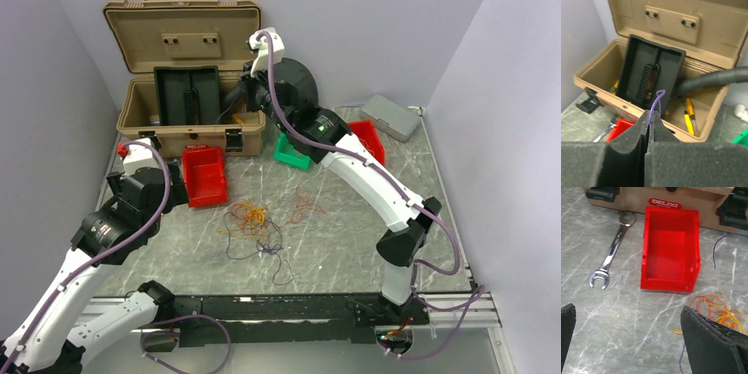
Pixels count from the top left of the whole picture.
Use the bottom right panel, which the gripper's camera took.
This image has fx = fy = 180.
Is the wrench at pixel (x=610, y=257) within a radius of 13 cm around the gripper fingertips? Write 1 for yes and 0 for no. 0
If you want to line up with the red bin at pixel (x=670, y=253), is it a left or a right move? right
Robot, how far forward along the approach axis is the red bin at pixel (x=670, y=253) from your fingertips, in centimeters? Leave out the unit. 27.5
